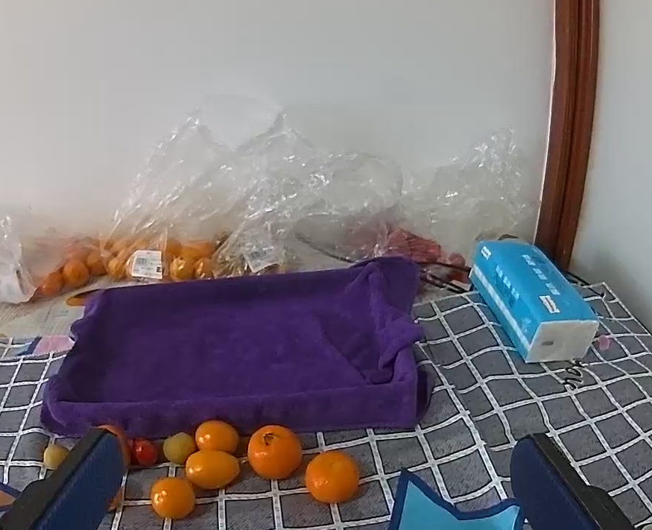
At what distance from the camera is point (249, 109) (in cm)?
61.9

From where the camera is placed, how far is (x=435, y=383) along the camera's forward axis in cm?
40.5

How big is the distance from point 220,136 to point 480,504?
1.836ft

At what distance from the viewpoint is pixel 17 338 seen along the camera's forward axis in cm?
48.2

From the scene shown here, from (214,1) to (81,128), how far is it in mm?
267

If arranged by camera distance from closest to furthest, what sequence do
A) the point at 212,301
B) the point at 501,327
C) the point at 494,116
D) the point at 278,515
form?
the point at 278,515
the point at 501,327
the point at 212,301
the point at 494,116

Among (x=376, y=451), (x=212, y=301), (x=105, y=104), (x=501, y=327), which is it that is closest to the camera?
(x=376, y=451)

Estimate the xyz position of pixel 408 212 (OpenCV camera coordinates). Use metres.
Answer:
(0.115, -0.074, 0.634)

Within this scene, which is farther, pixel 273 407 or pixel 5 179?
pixel 5 179

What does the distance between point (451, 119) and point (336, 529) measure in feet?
1.90

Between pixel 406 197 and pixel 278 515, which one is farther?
pixel 406 197

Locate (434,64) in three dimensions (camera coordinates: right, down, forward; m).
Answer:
(0.158, -0.295, 0.616)

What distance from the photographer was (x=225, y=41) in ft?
1.87

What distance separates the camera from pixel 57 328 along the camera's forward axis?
505 mm

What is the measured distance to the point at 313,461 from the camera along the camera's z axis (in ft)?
1.04

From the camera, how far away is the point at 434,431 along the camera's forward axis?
1.189ft

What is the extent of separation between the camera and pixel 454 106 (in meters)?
0.65

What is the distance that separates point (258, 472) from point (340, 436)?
0.257ft

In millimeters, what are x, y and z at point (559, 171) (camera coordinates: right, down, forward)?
(380, -157, 671)

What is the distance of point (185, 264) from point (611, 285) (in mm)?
620

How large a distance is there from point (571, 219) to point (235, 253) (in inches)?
21.19

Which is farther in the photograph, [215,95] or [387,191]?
[215,95]

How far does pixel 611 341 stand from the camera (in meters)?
0.47
